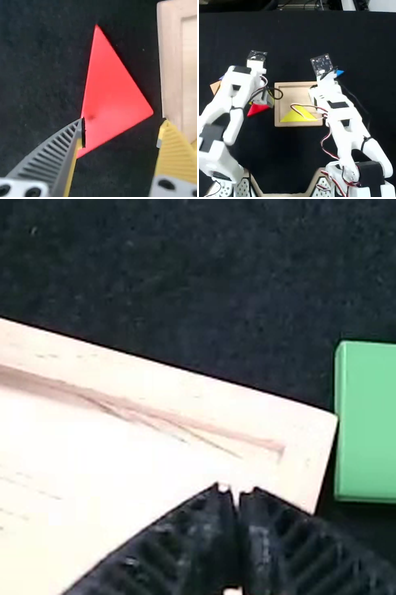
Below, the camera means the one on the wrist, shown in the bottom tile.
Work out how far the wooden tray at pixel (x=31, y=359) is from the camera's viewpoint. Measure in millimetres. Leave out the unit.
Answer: 165
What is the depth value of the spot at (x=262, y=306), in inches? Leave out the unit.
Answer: 6.9
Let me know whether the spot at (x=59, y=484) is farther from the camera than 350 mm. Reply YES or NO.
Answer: NO
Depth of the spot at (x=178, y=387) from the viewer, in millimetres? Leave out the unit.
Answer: 162
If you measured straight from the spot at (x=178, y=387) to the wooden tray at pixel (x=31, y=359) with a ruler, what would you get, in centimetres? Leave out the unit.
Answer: 3.2
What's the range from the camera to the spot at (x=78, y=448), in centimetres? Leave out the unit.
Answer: 16.5
